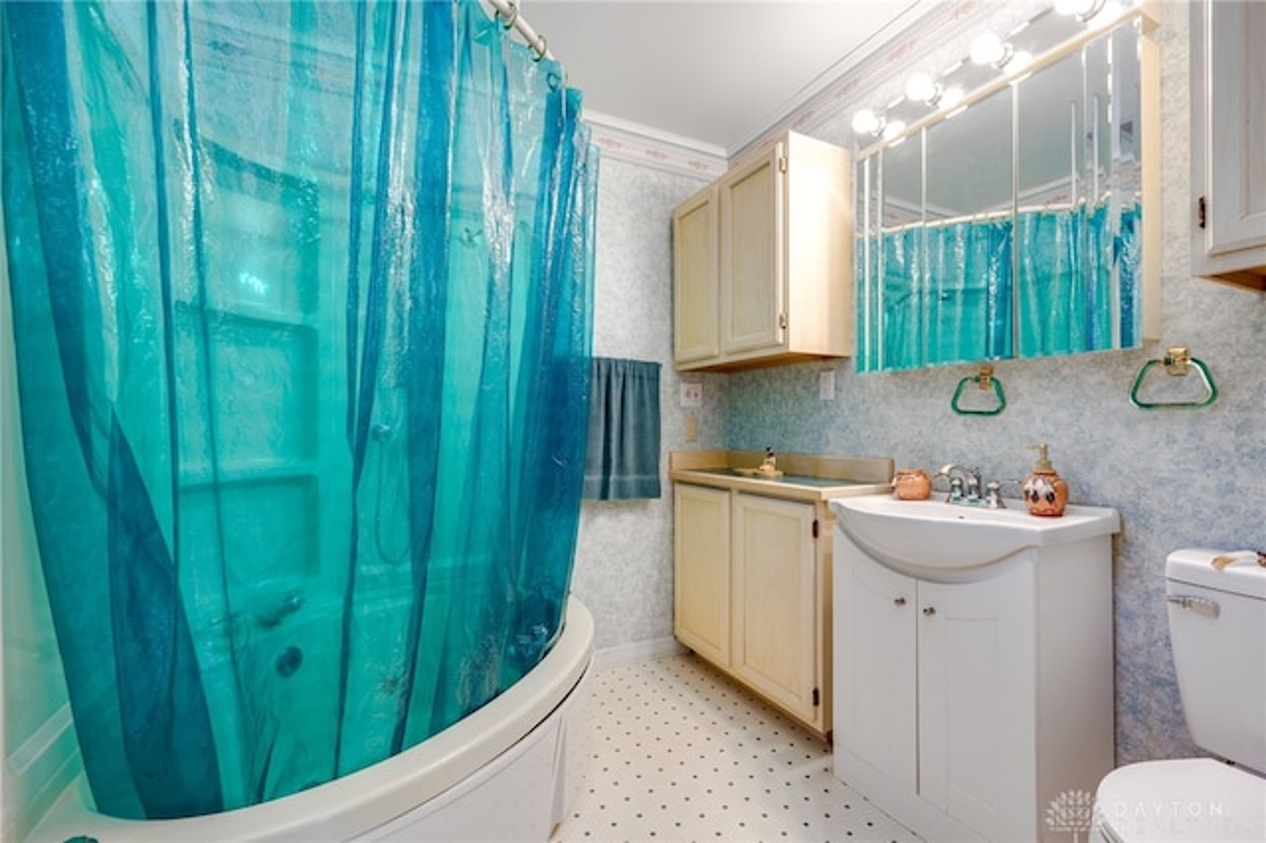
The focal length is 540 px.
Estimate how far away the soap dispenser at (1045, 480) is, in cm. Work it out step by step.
Edges: (1045, 443), (1045, 517)
Real size: about 19.3 cm
Size in pixels = 517 - 443 = 74 px
Depth = focal length * real size / size in pixels = 540 * 19.3 / 74 = 140.8 cm
